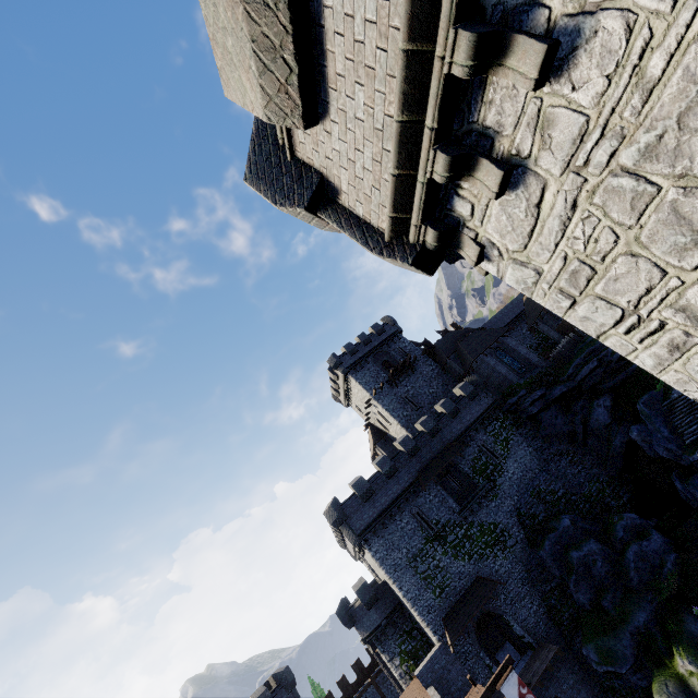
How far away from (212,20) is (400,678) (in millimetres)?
41647

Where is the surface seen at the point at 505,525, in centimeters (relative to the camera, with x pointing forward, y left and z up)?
(3034, -1361, -1531)

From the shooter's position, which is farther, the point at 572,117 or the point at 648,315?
the point at 648,315

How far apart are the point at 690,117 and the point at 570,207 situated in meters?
1.00

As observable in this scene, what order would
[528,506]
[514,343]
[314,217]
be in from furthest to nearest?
[514,343]
[528,506]
[314,217]

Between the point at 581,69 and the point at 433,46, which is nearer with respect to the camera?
the point at 581,69

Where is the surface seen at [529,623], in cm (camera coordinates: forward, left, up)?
(2655, -1373, -2086)

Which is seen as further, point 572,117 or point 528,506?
point 528,506

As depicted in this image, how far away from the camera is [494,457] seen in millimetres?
33500

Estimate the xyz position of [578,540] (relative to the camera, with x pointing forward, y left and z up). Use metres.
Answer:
(27.22, -17.90, -14.93)

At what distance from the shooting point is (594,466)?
105 ft

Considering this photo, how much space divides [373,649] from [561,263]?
3876 centimetres

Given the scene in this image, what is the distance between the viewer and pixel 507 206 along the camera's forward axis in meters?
3.88

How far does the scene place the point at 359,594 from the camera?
31.0 metres

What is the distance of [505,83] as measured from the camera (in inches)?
127

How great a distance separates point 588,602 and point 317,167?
3352cm

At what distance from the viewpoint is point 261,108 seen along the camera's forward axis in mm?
4938

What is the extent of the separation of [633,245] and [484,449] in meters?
34.3

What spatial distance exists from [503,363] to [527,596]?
21700 millimetres

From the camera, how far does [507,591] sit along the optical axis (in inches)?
1089

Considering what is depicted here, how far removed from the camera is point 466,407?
1426 inches

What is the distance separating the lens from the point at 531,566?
28.3 meters

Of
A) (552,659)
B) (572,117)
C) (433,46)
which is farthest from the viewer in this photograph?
(552,659)
